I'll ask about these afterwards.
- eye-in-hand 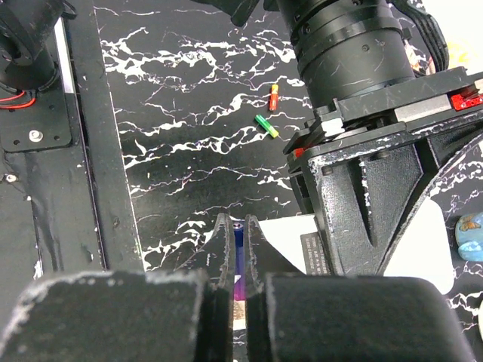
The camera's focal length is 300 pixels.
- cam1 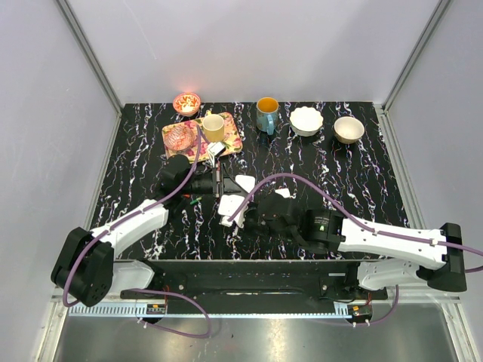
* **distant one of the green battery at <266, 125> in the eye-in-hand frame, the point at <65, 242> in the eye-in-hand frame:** green battery at <266, 125> in the eye-in-hand frame
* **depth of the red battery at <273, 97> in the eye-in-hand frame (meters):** 0.466
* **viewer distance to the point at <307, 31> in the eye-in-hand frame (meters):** 0.166
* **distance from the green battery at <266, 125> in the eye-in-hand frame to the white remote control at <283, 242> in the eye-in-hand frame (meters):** 0.316
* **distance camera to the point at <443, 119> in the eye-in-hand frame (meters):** 0.144
